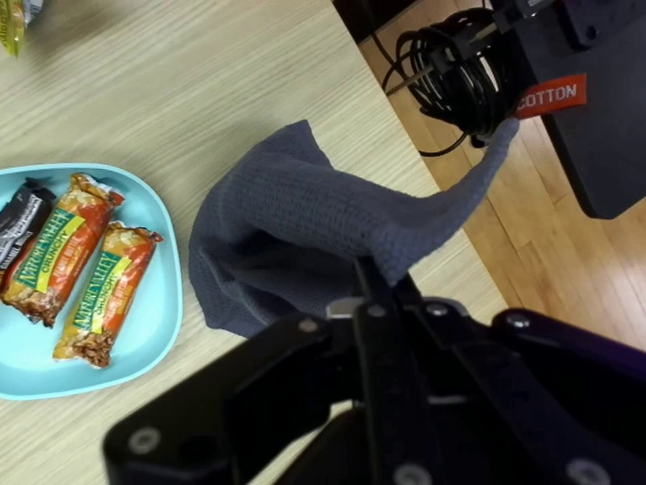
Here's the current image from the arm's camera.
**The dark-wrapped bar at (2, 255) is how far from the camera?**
About 0.367 meters

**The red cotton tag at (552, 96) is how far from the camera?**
About 0.433 meters

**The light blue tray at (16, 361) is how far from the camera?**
About 0.398 meters

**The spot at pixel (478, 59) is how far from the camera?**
About 0.502 meters

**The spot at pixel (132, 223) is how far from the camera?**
About 0.419 meters

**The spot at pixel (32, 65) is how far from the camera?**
About 0.385 meters

